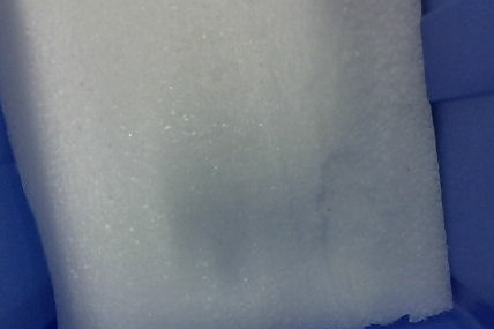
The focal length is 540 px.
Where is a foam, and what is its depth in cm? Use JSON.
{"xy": [210, 76], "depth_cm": 20.9}
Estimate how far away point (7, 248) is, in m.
0.204
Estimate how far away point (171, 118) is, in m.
0.211
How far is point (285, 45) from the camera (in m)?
0.208
